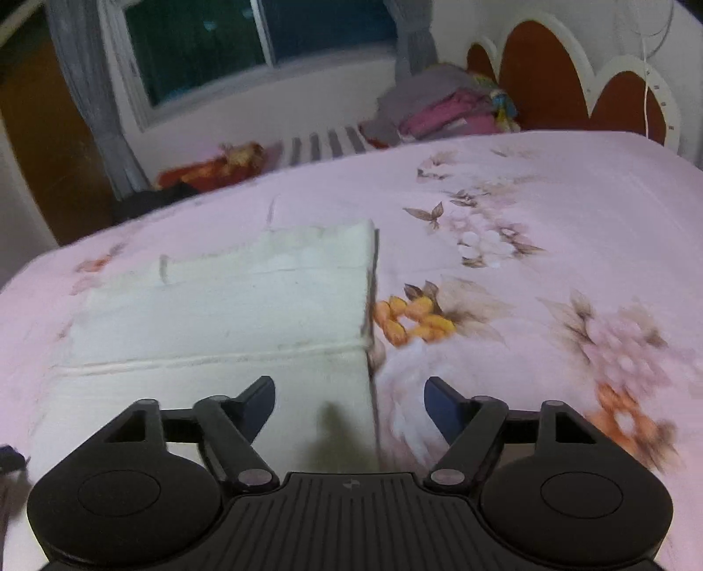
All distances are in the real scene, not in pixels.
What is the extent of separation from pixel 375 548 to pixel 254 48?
2066 mm

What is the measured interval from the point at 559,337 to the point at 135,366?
373 mm

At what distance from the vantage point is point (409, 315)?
0.841 feet

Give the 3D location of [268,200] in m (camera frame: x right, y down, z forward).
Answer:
(-0.124, -0.152, 0.452)

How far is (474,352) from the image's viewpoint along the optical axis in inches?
8.68

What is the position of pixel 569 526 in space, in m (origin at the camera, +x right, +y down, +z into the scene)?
(0.036, 0.038, 0.036)

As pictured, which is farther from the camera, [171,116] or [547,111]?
[171,116]

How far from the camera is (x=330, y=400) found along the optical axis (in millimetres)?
212

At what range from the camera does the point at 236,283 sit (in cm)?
32.1

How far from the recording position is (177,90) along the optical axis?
144.0 cm

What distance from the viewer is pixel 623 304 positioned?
214 mm

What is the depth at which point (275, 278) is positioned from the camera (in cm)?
31.4

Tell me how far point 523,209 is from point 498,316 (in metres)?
0.18

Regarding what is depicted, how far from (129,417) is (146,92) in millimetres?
2194

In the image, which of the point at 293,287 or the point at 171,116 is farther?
the point at 171,116

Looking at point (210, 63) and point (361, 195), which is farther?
point (210, 63)

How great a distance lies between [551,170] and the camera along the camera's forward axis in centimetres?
39.6
